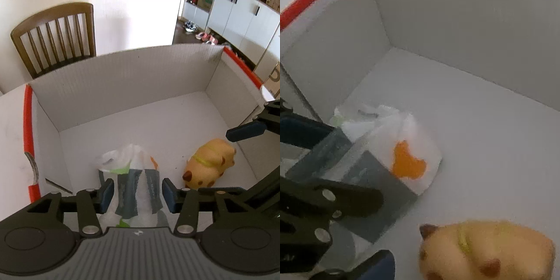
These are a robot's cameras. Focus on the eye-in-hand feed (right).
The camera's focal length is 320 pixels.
The distance between the lens and the yellow animal toy near column 486, row 267 is 5.6 in.
From the lens, the spot at column 299, row 16 is about 8.5 in away.
From the spot at column 299, row 16 to the spot at column 447, row 27 it is 4.4 in.
The distance between the lens and the spot at column 320, row 215 is 5.1 in.
The straight-line distance between the yellow animal toy near column 486, row 267 and the spot at column 423, row 97 is 6.4 in.
